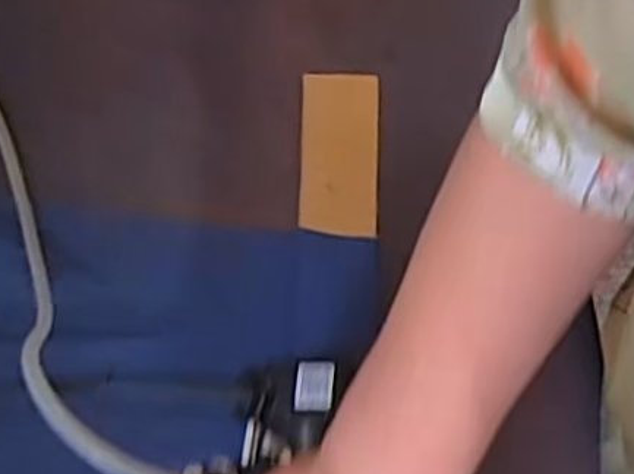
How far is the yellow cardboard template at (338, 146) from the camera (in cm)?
62.8
